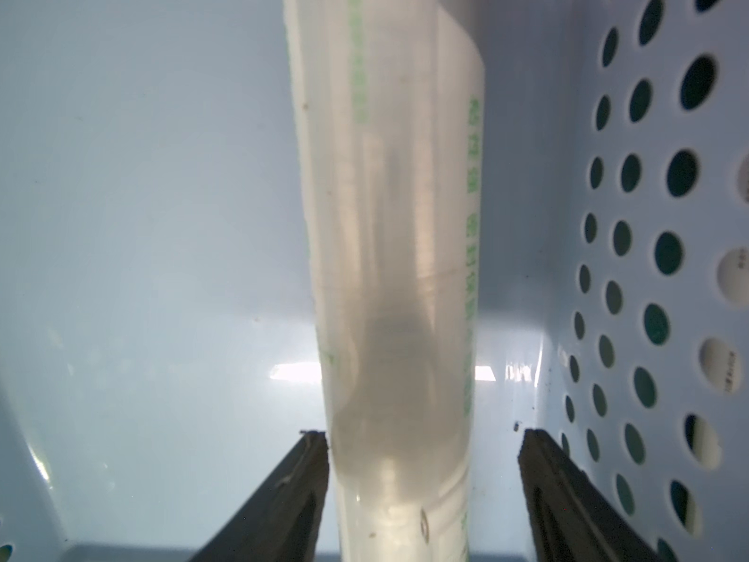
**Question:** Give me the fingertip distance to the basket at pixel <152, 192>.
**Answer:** 128 millimeters

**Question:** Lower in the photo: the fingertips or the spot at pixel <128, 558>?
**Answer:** the spot at pixel <128, 558>

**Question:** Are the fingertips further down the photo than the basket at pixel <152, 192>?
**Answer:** yes

